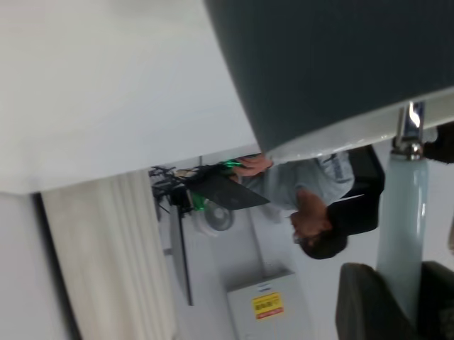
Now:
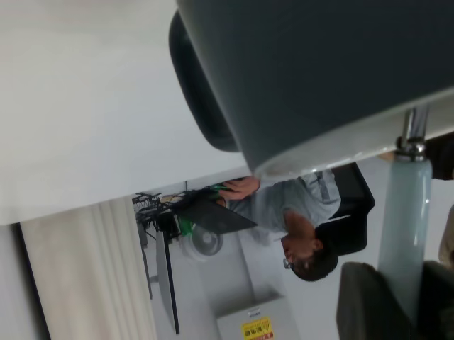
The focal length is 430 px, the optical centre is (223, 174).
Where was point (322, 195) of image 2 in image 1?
[335, 173]
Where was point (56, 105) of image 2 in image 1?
[84, 77]
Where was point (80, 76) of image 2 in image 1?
[109, 49]
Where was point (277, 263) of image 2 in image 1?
[287, 240]
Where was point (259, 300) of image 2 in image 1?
[269, 276]
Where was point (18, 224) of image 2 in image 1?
[39, 193]
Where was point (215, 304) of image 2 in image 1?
[226, 278]
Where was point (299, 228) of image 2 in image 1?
[310, 206]
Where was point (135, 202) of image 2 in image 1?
[150, 175]
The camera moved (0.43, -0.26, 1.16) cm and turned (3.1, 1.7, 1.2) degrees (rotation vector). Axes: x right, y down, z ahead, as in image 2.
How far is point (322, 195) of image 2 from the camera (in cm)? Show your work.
Same point in image 1: (335, 173)
Lens distortion: small
With the camera's turn undone = (335, 173) rotated by (-3.1, -1.7, -1.2) degrees = (322, 194)
Shift in y = 194 - 195 = -1 px, too small to triangulate
Estimated depth ≈ 190.2 cm
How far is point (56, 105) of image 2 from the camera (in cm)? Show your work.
Same point in image 1: (84, 77)
Lens distortion: small
With the camera's turn undone = (84, 77) rotated by (-3.1, -1.7, -1.2) degrees = (70, 103)
Shift in x = 70 - 56 = 14 px
Pixels from centre = 70 - 223 = -153 px
Depth = (focal length * move right - pixels from centre * move ahead) / shift = (430 * 0.43 - (-153) * 1.16) / 14 = (184.9 - (-177.48)) / 14 = 362.38 / 14 = 25.9 cm
